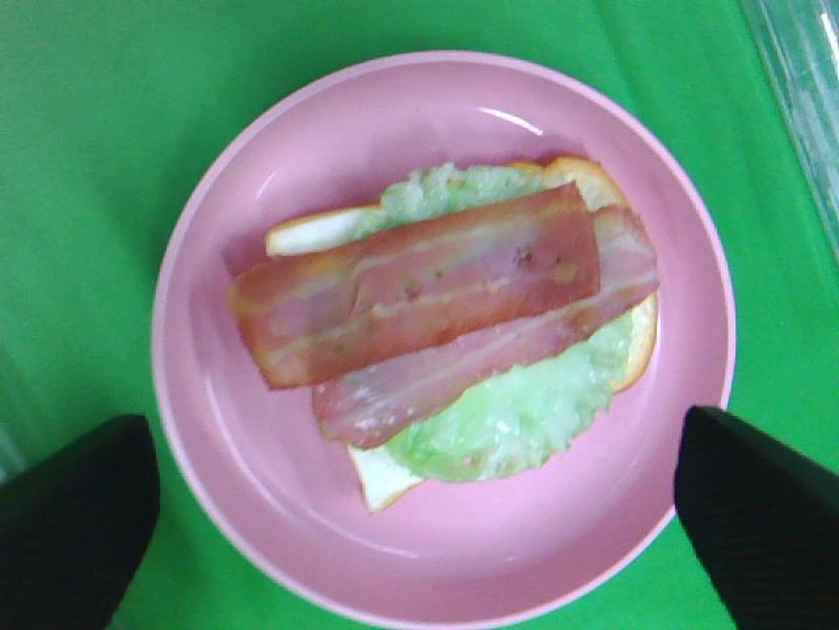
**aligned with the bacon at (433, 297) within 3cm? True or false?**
true

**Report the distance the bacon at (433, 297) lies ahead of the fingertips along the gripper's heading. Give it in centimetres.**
11.0cm more.

